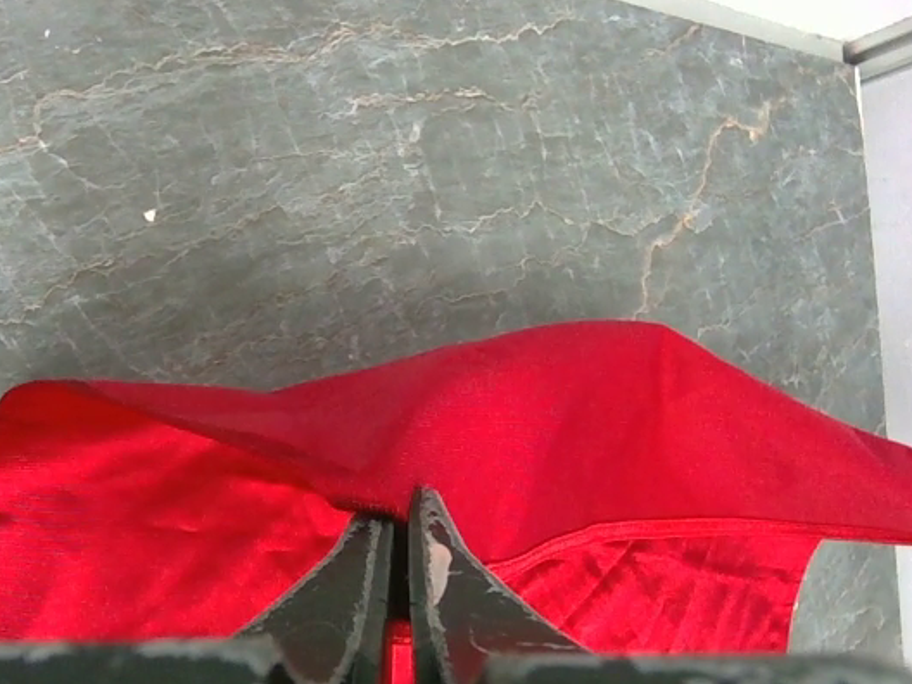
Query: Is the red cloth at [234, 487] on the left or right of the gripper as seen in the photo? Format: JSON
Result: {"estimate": "left"}
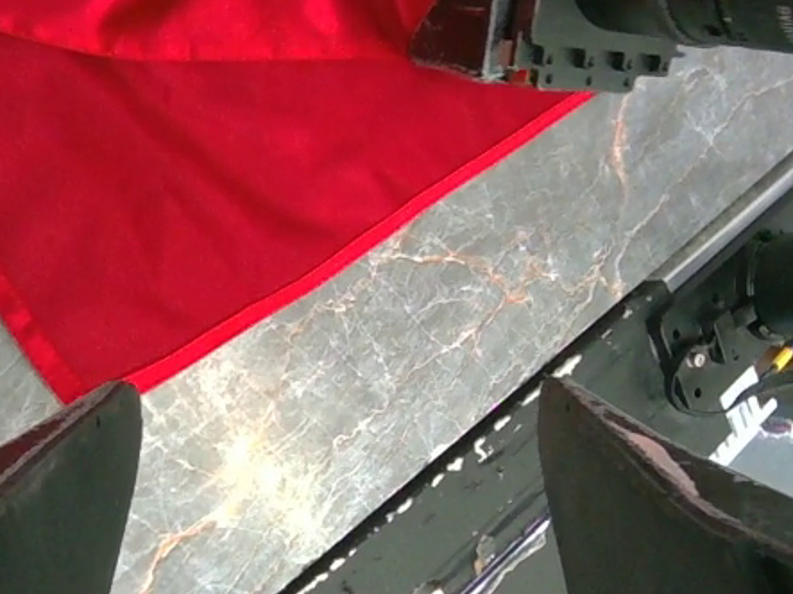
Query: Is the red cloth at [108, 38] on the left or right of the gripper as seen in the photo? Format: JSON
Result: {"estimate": "left"}
